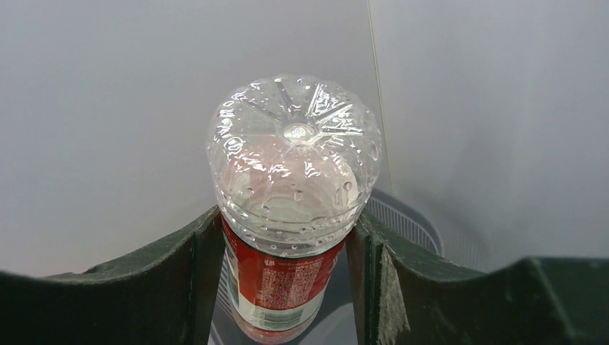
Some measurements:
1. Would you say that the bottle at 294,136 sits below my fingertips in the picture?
no
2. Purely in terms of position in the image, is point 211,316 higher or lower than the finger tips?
lower
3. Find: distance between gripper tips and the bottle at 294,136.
5.8 centimeters
